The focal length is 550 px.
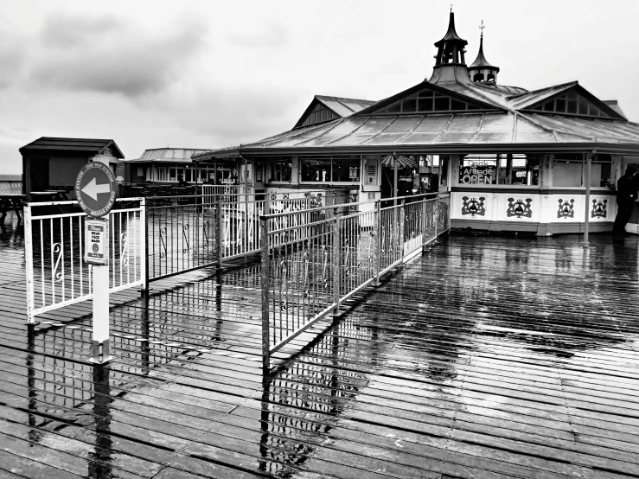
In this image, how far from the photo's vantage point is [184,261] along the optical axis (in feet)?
34.8

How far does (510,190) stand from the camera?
16984 mm

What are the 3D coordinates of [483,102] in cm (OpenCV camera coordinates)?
(611, -510, 2034)

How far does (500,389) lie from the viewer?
4395mm

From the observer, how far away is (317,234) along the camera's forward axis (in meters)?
6.02

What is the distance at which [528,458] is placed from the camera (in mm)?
3312

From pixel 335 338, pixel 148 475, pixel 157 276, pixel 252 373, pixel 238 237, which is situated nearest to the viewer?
pixel 148 475

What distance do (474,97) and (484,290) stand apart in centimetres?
1528

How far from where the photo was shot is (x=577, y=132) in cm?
1738

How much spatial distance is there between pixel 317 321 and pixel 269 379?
1781 mm

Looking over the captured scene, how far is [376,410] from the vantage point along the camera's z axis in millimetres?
3957

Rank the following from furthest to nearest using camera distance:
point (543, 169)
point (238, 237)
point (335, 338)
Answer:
point (543, 169)
point (238, 237)
point (335, 338)

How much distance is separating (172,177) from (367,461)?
168ft

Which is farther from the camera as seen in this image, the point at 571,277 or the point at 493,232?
the point at 493,232

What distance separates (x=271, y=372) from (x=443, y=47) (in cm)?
2839

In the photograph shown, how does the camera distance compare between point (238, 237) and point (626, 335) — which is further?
point (238, 237)

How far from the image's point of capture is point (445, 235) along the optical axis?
16188mm

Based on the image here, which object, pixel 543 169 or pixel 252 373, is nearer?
pixel 252 373

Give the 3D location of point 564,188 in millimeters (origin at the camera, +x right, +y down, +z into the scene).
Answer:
(7490, -1575, 16750)

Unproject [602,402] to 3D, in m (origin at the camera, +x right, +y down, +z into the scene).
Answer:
(2.15, 1.24, 4.16)

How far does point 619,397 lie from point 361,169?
584 inches

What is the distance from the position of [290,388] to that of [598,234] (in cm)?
1525

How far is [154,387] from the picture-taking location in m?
4.31
